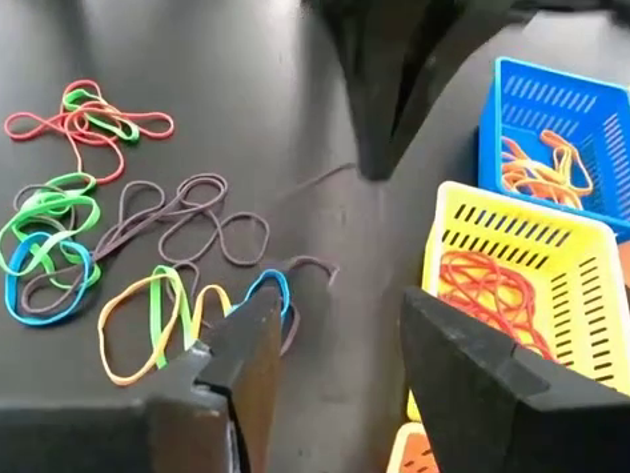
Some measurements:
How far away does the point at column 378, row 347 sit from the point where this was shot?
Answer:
In this image, the depth of the point at column 378, row 347 is roughly 278 mm.
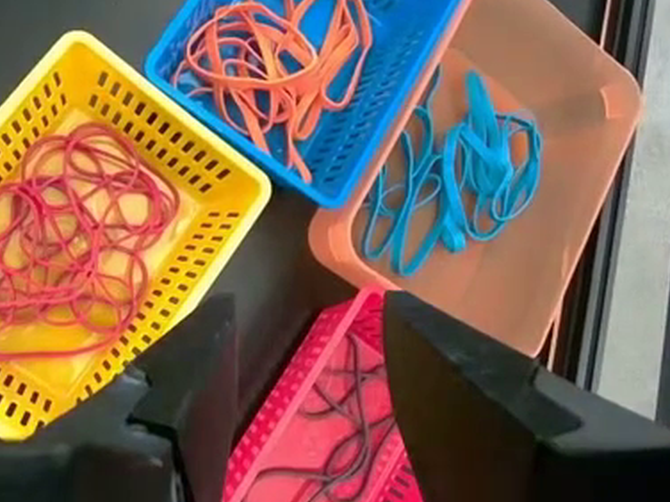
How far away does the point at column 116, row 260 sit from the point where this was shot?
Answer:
In this image, the depth of the point at column 116, row 260 is roughly 280 mm.
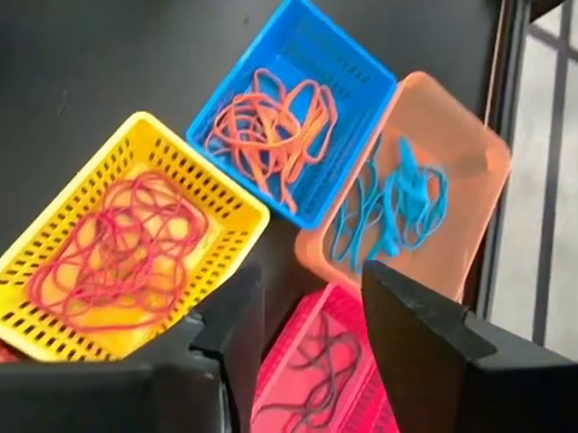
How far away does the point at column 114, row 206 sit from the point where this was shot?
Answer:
In this image, the depth of the point at column 114, row 206 is roughly 281 mm.
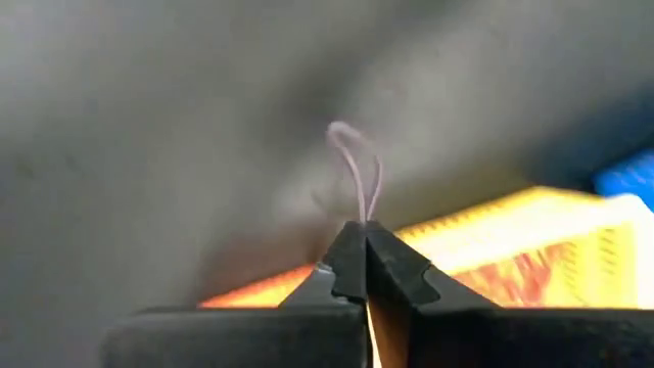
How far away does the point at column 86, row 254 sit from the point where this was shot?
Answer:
In this image, the depth of the point at column 86, row 254 is roughly 212 mm.
